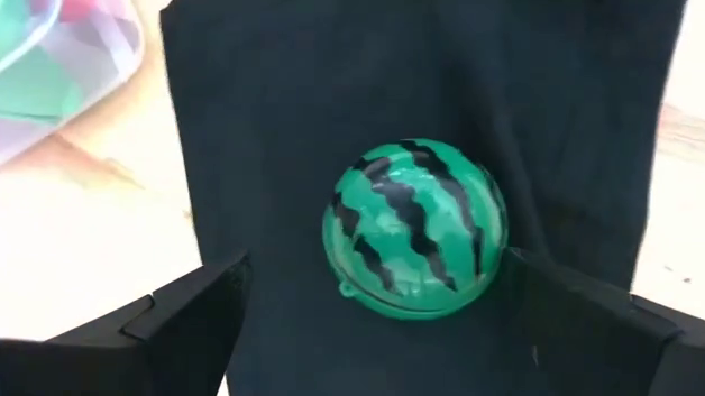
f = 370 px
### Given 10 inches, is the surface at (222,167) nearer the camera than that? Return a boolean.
true

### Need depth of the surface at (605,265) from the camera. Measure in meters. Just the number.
0.141

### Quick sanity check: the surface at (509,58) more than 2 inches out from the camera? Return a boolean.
true

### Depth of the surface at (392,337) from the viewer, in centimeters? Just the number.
15.6

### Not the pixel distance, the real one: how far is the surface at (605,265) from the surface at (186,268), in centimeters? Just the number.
18.6

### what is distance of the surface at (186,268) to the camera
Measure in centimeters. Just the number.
18.1

